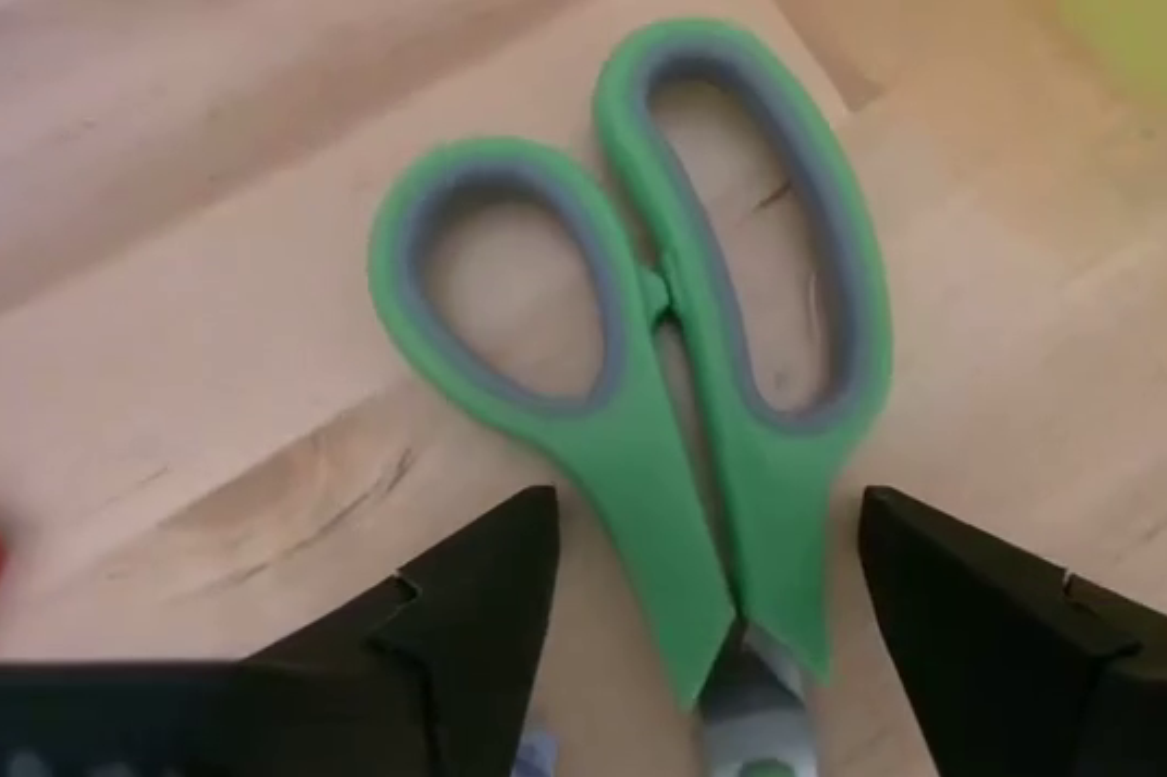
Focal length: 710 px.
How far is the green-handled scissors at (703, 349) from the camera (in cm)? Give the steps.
Real size ≈ 6.1 cm
Endpoints: (560, 464), (870, 217)
Size in the image = √((870 - 560)² + (464 - 217)²) = 396 px
Depth = focal length · real size / size in the image = 710 · 6.1 / 396 = 10.9 cm
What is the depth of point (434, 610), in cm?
6.6
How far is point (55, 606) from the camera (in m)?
0.11
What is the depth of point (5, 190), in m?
0.11
